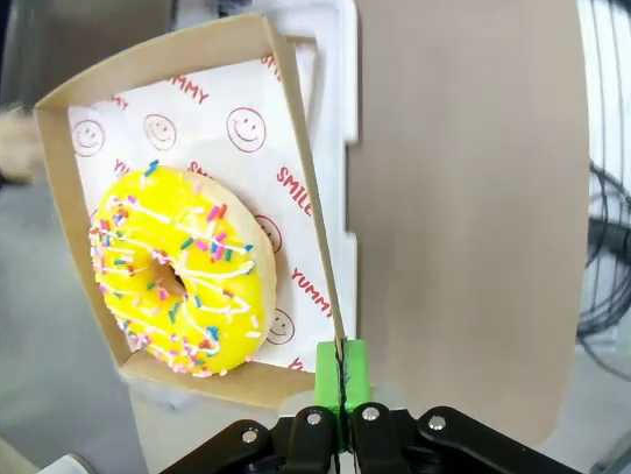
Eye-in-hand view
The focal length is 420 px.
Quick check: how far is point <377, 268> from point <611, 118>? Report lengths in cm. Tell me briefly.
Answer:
About 39.4 cm apart.
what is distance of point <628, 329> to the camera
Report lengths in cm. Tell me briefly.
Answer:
47.6 cm, roughly.
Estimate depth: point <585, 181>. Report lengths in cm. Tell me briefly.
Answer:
About 37.4 cm.
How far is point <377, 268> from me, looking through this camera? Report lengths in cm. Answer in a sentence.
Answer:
The depth is 46.8 cm.
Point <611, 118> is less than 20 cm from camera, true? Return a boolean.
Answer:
False
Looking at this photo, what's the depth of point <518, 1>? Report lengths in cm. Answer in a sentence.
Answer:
It's about 36.8 cm away.
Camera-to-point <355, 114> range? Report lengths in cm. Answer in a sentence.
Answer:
It's 42.6 cm away.
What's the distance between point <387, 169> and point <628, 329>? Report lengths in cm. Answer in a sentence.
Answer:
It's about 42.3 cm.
